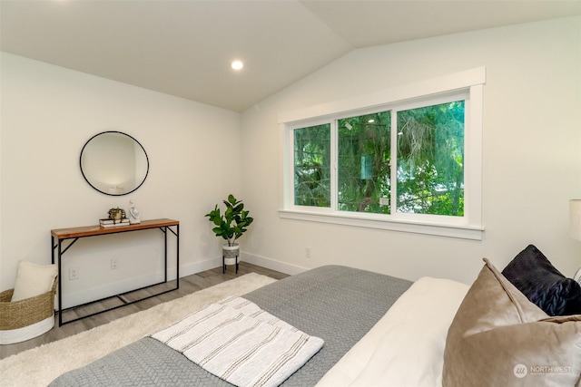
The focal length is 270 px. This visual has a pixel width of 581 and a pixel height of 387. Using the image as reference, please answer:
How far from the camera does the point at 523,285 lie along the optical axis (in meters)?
1.04

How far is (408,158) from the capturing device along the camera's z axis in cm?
274

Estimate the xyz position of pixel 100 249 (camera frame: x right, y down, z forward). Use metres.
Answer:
(-2.02, 0.60, 2.92)

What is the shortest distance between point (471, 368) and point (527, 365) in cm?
12

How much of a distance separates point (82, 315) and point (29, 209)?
1.08 metres

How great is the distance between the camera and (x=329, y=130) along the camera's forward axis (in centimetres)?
338

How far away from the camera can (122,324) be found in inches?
93.4

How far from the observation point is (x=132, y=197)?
10.3 ft

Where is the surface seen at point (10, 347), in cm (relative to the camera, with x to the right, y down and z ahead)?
(-208, 114, 204)

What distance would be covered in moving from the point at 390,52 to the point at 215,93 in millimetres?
2125

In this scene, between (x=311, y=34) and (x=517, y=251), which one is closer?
(x=517, y=251)

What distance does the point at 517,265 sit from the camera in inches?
49.4

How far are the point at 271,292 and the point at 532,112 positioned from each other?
228 centimetres

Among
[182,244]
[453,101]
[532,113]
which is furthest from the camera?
[182,244]

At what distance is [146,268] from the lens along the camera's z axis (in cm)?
329

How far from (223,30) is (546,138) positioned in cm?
268

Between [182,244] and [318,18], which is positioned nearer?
[318,18]

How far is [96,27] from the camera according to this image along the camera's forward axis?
219 centimetres

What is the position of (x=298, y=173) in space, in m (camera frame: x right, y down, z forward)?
(0.10, -0.27, 3.73)

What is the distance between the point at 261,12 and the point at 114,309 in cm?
304

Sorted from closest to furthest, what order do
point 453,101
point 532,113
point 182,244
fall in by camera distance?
1. point 532,113
2. point 453,101
3. point 182,244

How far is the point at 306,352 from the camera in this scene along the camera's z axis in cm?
98

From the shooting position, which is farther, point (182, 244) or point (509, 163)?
point (182, 244)
